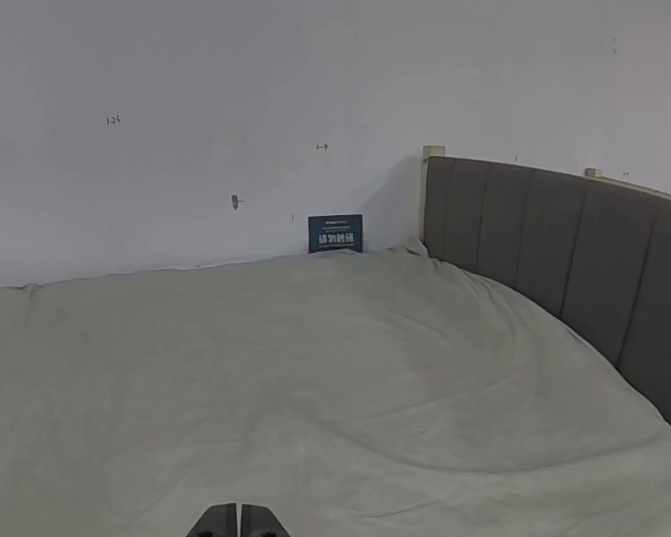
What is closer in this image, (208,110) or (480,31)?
(208,110)

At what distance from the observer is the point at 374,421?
0.487m

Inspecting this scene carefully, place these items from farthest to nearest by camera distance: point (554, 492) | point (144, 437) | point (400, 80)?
point (400, 80)
point (144, 437)
point (554, 492)

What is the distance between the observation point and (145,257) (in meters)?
1.149

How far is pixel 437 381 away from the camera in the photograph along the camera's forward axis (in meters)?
0.572

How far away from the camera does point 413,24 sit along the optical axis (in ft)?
3.909

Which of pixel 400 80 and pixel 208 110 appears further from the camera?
pixel 400 80

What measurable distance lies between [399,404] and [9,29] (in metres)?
1.407

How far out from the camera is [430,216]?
3.985ft

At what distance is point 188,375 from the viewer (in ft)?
1.862

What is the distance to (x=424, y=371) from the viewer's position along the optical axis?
0.595 meters

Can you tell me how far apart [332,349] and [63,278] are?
0.946m

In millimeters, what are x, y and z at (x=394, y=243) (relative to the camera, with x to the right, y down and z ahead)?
(197, -85, 1376)

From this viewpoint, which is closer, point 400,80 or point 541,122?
point 400,80

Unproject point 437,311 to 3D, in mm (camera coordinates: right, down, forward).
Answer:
(204, 80, 803)

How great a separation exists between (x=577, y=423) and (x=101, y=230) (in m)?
1.238

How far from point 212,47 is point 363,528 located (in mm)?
1194

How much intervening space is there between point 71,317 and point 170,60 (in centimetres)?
76.9

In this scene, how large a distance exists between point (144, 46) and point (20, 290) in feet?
2.610

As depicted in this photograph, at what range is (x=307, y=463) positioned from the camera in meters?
0.411

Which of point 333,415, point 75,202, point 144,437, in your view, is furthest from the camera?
point 75,202

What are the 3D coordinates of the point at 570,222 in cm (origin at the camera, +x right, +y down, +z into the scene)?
(42.9, -9.5, 68.0)

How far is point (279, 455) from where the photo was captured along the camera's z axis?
0.421m
